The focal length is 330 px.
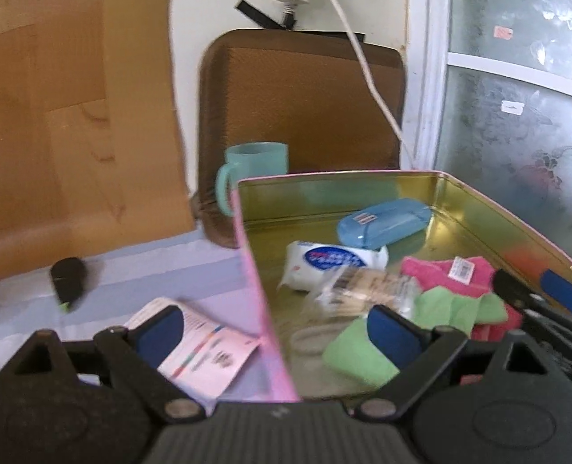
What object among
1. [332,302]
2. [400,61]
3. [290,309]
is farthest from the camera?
[400,61]

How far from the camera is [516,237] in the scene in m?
0.313

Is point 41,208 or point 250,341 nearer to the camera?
point 250,341

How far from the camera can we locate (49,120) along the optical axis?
0.317 metres

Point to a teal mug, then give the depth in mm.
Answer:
(256, 172), 402 mm

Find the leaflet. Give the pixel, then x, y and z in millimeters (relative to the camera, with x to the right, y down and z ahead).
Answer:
(205,354), at (-60, 91, 230)

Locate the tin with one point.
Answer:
(261, 283)

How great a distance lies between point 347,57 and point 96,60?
1.164ft

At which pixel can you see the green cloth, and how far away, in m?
[361,356], 0.206 m

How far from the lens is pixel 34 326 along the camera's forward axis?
0.812 ft

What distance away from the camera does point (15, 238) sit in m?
0.347

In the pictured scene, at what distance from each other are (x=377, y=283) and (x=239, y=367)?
0.408ft

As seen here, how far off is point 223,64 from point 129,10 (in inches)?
5.73

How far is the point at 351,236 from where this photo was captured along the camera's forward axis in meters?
0.365

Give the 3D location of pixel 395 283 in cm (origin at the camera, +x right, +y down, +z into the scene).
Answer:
(8.8, 4.1, 25.2)

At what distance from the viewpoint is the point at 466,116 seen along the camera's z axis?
1.521ft

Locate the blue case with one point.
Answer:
(383,223)

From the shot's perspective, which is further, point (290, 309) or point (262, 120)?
point (262, 120)

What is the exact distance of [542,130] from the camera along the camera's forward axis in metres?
0.344

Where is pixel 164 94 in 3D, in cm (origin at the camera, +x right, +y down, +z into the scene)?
(-15.5, -17.8, 37.9)

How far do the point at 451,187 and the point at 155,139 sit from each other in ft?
1.348

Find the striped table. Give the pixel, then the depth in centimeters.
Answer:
(148,274), 34.0 centimeters

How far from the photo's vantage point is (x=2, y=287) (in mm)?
293
